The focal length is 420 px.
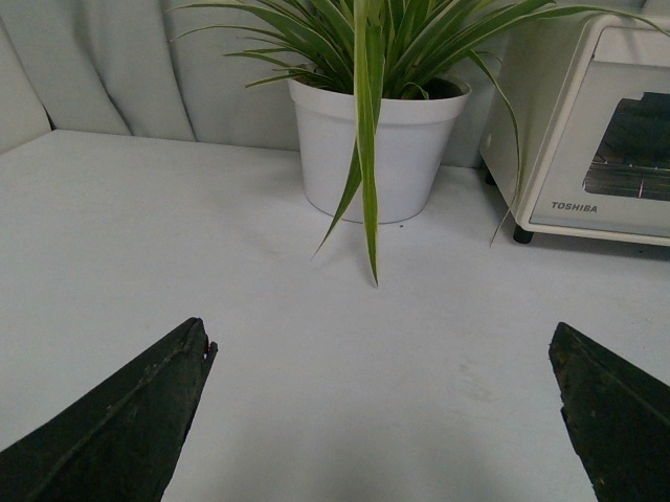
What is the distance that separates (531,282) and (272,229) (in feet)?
0.80

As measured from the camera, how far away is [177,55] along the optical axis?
20.46 inches

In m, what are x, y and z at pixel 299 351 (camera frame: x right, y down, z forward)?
(-0.023, 0.064, 0.282)

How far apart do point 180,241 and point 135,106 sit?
11.59 inches

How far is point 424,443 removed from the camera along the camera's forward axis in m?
0.23

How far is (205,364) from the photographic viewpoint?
0.10 meters

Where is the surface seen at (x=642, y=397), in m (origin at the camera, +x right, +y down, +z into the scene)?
(0.054, 0.025, 0.073)

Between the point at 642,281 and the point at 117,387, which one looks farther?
the point at 642,281

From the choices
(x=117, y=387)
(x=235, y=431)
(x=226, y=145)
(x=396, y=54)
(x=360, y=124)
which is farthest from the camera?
(x=226, y=145)

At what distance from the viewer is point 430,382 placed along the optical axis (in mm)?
266

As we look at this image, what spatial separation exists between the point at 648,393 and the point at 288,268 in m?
0.30

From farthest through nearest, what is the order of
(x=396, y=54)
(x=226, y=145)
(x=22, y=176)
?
(x=226, y=145)
(x=22, y=176)
(x=396, y=54)

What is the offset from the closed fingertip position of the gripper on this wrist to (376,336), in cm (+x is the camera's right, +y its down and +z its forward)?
(2.1, 3.5, 19.6)

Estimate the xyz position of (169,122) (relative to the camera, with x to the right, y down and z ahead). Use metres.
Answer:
(-0.232, -0.189, 0.583)

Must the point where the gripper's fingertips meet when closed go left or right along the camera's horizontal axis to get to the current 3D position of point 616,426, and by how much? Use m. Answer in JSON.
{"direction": "right", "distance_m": 0.044}

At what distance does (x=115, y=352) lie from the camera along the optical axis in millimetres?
272

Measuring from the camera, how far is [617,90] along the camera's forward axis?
1.001 feet

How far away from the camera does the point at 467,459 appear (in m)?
0.22

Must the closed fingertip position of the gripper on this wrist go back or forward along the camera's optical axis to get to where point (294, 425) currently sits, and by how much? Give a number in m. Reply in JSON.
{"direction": "forward", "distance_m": 0.133}

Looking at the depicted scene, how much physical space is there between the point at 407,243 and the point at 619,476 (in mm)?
334

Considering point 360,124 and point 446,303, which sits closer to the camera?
point 360,124

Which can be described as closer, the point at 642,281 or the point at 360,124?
the point at 360,124

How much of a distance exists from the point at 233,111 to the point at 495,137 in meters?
0.34

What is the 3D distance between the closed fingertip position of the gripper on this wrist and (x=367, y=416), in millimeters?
158

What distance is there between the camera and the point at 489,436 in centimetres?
23.6

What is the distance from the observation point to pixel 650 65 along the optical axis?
290 millimetres

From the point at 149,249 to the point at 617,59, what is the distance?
0.40 m
